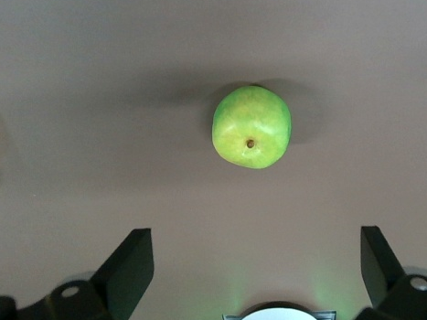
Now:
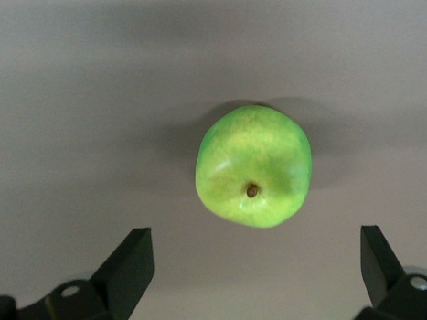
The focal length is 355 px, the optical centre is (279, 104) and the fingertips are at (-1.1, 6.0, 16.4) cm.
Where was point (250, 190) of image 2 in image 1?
[249, 143]
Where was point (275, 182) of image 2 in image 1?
[266, 138]
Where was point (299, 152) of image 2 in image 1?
[281, 117]
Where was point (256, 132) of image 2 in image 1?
[252, 105]
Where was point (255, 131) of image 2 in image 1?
[251, 104]
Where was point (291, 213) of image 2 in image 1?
[277, 158]
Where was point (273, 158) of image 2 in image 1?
[263, 122]
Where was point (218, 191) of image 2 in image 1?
[228, 144]
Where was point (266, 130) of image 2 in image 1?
[259, 103]
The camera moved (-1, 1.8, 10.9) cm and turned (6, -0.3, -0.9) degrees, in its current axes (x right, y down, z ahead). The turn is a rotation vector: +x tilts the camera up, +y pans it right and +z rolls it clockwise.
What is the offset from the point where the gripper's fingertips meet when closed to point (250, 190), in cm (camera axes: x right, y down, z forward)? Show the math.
Same point in image 1: (249, 143)
Lens distortion: small
With the camera's turn undone = (249, 143) rotated by (-6, 0.3, 0.9) degrees = (249, 181)
Parallax in y = 181 - 190 = -9 px, too small to triangulate
Estimated depth ≈ 22.1 cm
Right of the camera = (x - centre x) · depth / focal length = (250 - 279) · 22.1 / 355 = -1.8 cm
Down from the camera = (y - centre y) · depth / focal length = (190 - 104) · 22.1 / 355 = 5.4 cm
Offset = (right, down, depth) - fingertips = (-1.8, 5.4, 22.1) - (-1.1, 6.0, 16.4) = (-0.7, -0.6, 5.7) cm
Is that point where the fingertips would close? no
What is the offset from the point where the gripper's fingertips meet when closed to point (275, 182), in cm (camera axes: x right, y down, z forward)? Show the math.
Same point in image 1: (266, 138)
Lens distortion: small
With the camera's turn undone = (266, 138) rotated by (-6, 0.3, 0.9) degrees = (267, 176)
Parallax in x = 267 - 275 = -8 px, too small to triangulate
Estimated depth ≈ 21.6 cm
Right of the camera = (x - centre x) · depth / focal length = (275 - 279) · 21.6 / 355 = -0.2 cm
Down from the camera = (y - centre y) · depth / focal length = (182 - 104) · 21.6 / 355 = 4.7 cm
Offset = (right, down, depth) - fingertips = (-0.2, 4.7, 21.6) - (-1.1, 6.0, 16.4) = (0.9, -1.3, 5.2) cm
Is that point where the fingertips would close? no
